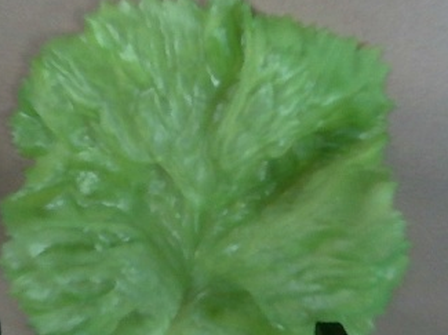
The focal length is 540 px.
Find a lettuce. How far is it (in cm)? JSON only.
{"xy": [201, 212], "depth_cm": 15.5}
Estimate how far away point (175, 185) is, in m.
0.155
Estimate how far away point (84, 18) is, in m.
0.155
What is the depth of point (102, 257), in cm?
15.4
